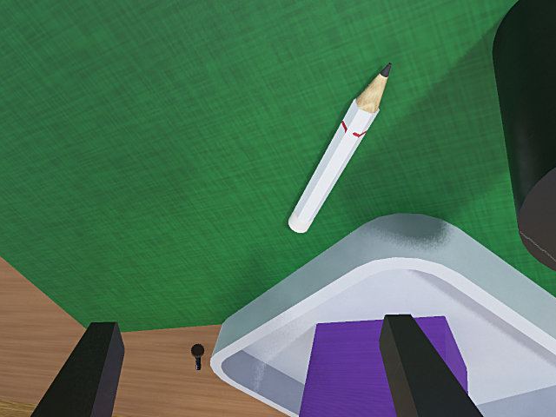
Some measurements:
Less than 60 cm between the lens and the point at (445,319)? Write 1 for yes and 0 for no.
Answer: 1
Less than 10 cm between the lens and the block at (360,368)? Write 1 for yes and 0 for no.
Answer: 0
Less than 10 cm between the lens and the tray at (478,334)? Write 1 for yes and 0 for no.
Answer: 0
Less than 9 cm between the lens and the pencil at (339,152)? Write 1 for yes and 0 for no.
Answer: 0
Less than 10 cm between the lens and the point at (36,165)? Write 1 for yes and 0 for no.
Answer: 0
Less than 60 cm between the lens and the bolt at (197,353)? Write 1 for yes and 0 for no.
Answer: 1
